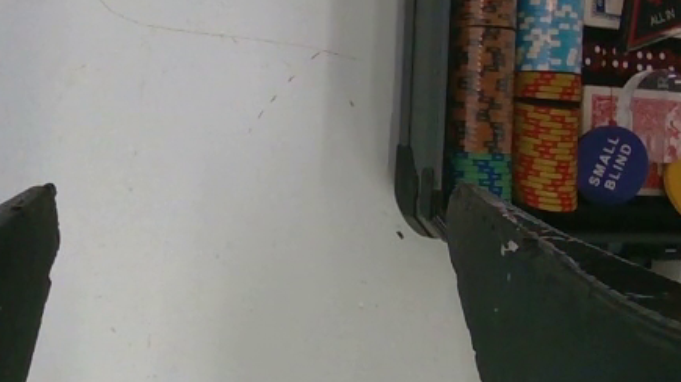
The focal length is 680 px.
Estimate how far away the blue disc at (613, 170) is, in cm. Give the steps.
Physical span ≈ 4.5 cm
Edges: (613, 127), (613, 204)
Span in the image = 204 - 127 = 77 px
Depth = focal length * physical span / span in the image = 680 * 4.5 / 77 = 39.7 cm
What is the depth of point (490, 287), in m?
0.121
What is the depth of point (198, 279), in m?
0.358
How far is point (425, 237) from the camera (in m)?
0.396
